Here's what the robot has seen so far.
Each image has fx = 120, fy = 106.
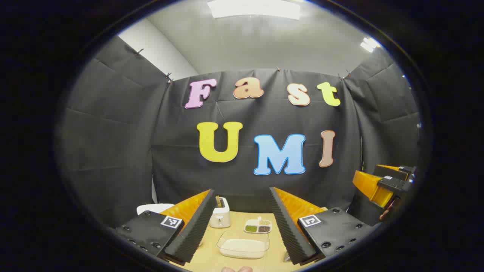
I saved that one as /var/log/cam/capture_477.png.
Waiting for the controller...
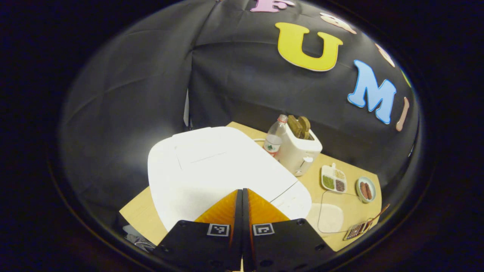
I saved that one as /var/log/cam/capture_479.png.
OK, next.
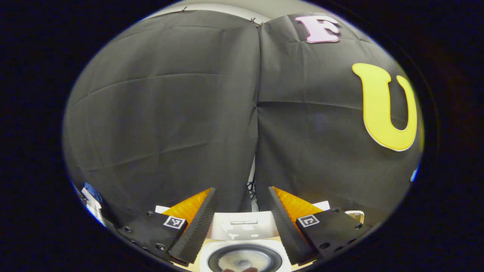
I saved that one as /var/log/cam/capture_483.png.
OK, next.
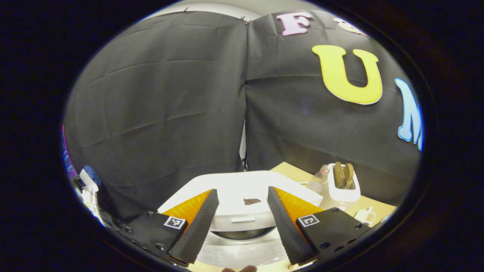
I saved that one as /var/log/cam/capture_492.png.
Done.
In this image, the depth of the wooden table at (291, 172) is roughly 66 cm.
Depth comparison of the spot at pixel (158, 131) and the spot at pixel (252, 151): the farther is the spot at pixel (252, 151).
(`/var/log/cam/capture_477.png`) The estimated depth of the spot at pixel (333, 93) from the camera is 77 cm.
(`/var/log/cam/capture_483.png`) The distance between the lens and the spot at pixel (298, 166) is 51 cm.
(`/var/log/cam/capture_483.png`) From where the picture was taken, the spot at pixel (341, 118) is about 32 cm away.
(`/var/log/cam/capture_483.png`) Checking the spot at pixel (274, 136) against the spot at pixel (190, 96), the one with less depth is the spot at pixel (190, 96).
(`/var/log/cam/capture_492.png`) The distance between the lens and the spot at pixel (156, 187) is 57 cm.
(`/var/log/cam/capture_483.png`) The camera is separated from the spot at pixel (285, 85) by 48 cm.
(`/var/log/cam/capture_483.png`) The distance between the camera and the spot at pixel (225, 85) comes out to 52 cm.
